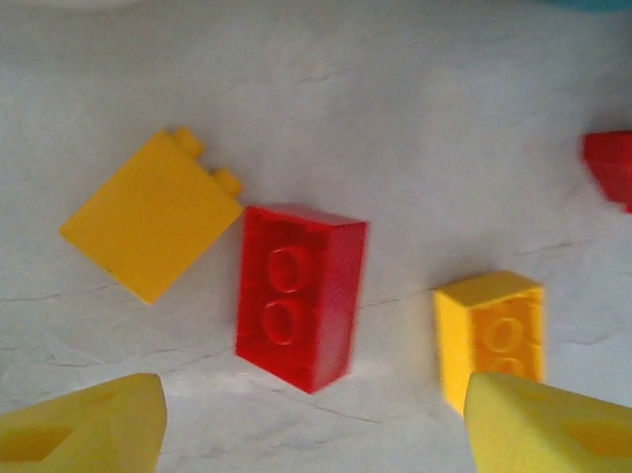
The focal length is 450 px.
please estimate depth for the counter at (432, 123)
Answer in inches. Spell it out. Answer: six inches
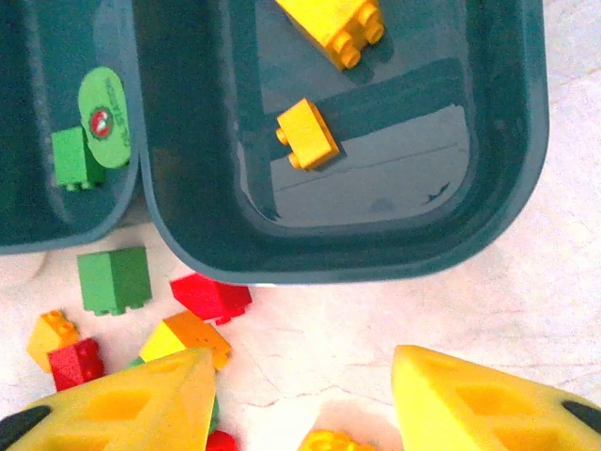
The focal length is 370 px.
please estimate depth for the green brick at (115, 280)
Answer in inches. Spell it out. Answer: nine inches
